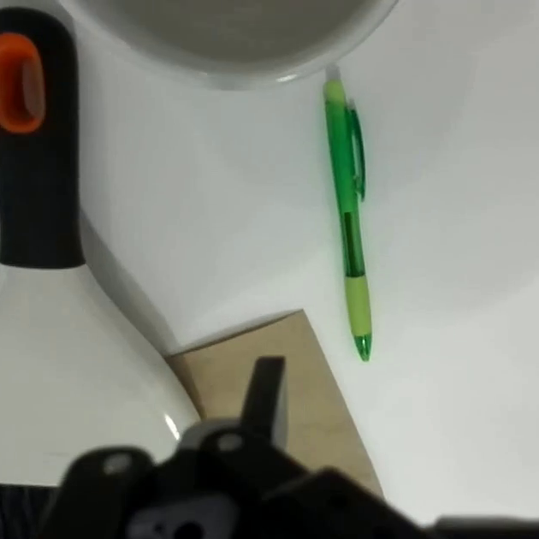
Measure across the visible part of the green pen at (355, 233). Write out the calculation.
Actual span ≈ 14.1 cm
Edge pixels: (338, 76), (369, 357)
Span in the image = sqrt((369 - 338)^2 + (357 - 76)^2) = 283 px
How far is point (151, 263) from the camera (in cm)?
31.2
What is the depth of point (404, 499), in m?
0.387
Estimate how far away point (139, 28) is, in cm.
18.8
